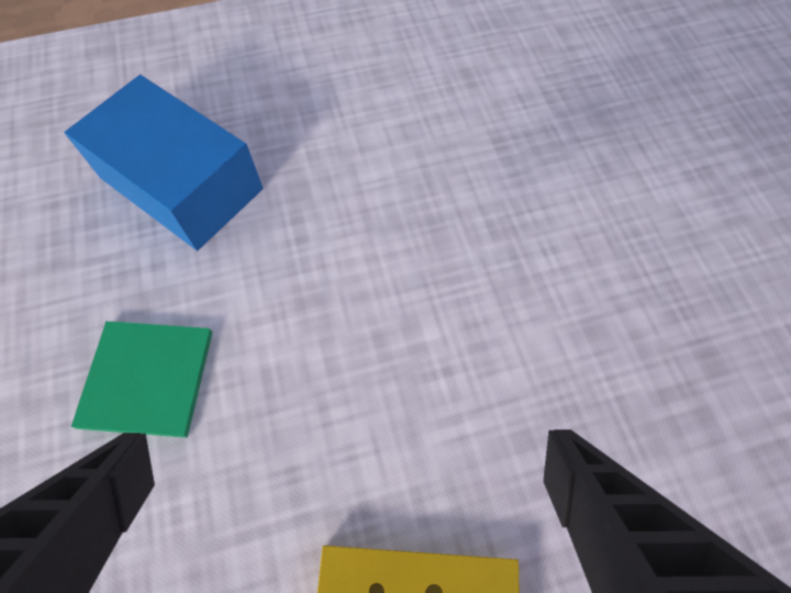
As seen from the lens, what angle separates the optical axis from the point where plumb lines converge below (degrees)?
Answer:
25 deg
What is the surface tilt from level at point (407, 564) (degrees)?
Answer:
0 deg
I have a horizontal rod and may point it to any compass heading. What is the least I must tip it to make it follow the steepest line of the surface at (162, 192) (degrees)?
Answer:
0 deg
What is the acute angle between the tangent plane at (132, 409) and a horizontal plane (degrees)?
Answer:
0 deg
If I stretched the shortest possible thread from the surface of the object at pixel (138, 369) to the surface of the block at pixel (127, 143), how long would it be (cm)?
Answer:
4.6 centimeters
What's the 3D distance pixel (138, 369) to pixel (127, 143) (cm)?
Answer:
11.6 centimeters
